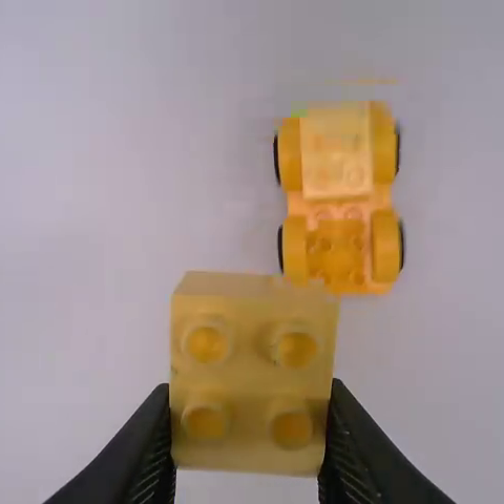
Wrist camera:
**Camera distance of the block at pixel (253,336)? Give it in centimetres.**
7.7 centimetres.

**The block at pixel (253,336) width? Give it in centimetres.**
3.1 centimetres.

